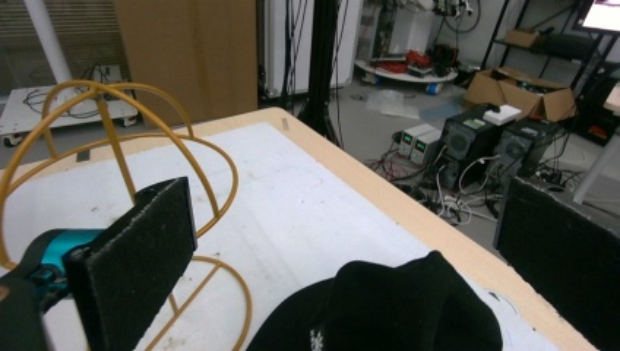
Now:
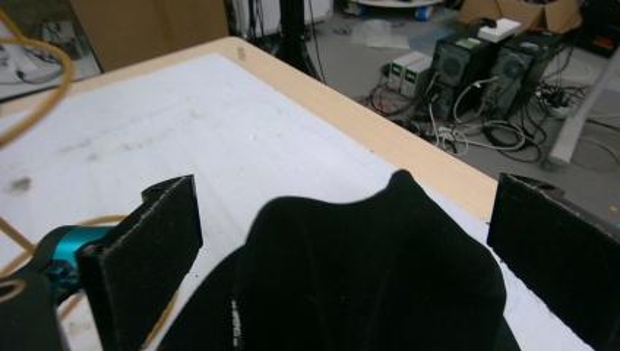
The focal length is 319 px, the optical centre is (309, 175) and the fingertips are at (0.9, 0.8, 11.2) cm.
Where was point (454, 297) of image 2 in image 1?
[467, 340]
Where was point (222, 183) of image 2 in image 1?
[279, 238]
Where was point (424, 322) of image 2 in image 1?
out of view
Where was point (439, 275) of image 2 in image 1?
[459, 323]
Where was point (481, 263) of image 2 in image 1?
[487, 318]
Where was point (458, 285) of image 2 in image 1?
[471, 332]
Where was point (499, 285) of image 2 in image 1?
[497, 334]
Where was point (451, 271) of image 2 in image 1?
[467, 321]
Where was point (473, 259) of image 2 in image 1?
[481, 315]
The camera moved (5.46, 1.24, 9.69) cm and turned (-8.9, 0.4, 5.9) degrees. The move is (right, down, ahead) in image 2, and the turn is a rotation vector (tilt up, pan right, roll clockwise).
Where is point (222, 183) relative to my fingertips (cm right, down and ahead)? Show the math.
Same point in image 1: (279, 238)
Lens distortion: small
Without the rotation = (279, 238) rotated by (8.9, -0.4, -5.9) degrees = (281, 191)
Shift in x = 281 - 222 = 59 px
Pixels from centre = 281 - 309 = -28 px
Depth = (focal length × move right - pixels from centre × move ahead) / shift = (319 × 5.46 - (-28) × 9.69) / 59 = (1741.74 - (-271.32)) / 59 = 2013.06 / 59 = 34.1 cm
Right of the camera = (x - centre x) × depth / focal length = (222 - 309) × 34.1 / 319 = -9.3 cm
Down from the camera = (y - centre y) × depth / focal length = (183 - 175) × 34.1 / 319 = 0.9 cm
Offset = (right, down, depth) - fingertips = (-9.3, 0.9, 34.1) - (0.9, 0.8, 11.2) = (-10.2, 0.1, 22.9) cm
If I closed now, would that point be between the fingertips? no
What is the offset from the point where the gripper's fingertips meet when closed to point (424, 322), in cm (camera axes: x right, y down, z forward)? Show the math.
Same point in image 1: out of view, so can't triangulate
Depth ≈ 14.6 cm
Right of the camera = (x - centre x) × depth / focal length = (424 - 309) × 14.6 / 319 = 5.3 cm
Down from the camera = (y - centre y) × depth / focal length = (322 - 175) × 14.6 / 319 = 6.7 cm
Offset = (right, down, depth) - fingertips = (5.3, 6.7, 14.6) - (0.9, 0.8, 11.2) = (4.4, 5.9, 3.4) cm
If I closed now, would that point be between the fingertips? no
